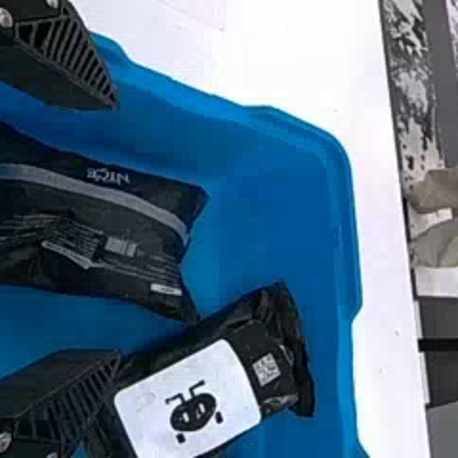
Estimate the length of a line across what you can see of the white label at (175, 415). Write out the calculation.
True size: about 6.5 cm
Opposite edges: (131, 438), (246, 379)
Apparent size = sqrt((246 - 131)^2 + (438 - 379)^2) = 129 px
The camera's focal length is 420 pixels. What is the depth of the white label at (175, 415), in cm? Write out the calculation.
Depth = focal length * true size / apparent size = 420 * 6.5 / 129 = 21.2 cm
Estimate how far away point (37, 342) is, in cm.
20.9
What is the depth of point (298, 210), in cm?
29.1
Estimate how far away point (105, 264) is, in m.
0.206
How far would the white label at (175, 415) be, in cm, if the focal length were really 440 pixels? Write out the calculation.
Depth = focal length * true size / apparent size = 440 * 6.5 / 129 = 22.2 cm
